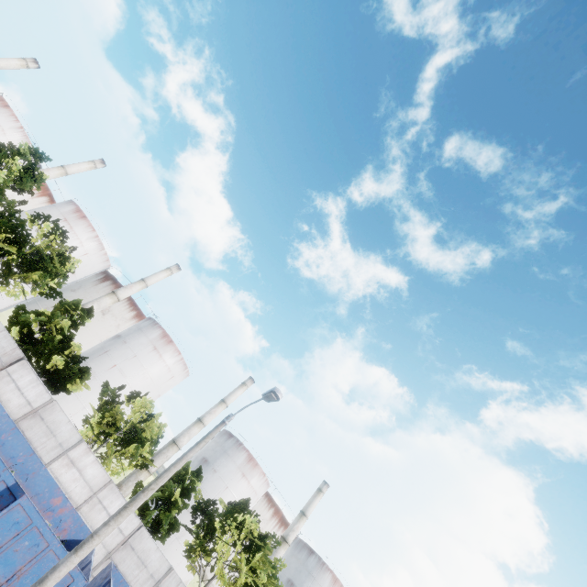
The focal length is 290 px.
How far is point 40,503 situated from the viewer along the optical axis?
13547 mm

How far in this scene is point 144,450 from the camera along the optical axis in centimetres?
2016

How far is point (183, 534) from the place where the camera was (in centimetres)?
4144

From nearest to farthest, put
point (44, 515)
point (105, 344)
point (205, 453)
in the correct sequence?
point (44, 515)
point (105, 344)
point (205, 453)

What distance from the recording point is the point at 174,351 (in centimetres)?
4872

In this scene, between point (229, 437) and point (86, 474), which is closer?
point (86, 474)

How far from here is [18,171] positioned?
73.3 feet

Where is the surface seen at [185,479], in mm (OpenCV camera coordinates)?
(-8635, 14881, 23516)

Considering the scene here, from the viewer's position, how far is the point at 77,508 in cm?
1600

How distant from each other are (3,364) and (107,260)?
134ft

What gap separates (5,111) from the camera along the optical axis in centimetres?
4788

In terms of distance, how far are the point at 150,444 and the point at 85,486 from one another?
5.35 m

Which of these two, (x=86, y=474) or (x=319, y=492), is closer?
(x=86, y=474)

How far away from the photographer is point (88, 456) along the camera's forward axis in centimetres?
1694

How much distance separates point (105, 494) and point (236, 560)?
11.3 meters

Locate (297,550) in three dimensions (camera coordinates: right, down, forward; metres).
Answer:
(0.74, 46.38, 52.91)

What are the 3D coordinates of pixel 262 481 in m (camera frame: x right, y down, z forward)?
(-5.16, 31.67, 49.31)

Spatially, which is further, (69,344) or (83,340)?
(83,340)

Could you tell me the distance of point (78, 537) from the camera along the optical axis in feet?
45.2

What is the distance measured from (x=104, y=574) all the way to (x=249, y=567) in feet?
39.4

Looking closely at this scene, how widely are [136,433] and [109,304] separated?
31504 millimetres

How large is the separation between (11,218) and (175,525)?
25743 millimetres

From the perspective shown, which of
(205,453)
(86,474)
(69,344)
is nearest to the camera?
(86,474)
